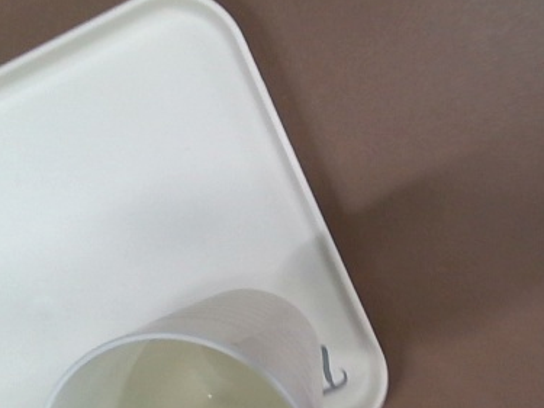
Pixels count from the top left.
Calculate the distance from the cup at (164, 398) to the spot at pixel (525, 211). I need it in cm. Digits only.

17.5

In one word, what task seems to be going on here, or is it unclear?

Unclear

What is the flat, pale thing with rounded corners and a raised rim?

It is a white tray.

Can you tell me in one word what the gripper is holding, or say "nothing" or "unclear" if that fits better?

Unclear

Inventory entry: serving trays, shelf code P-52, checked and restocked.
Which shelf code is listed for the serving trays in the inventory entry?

The shelf code listed is P-52.

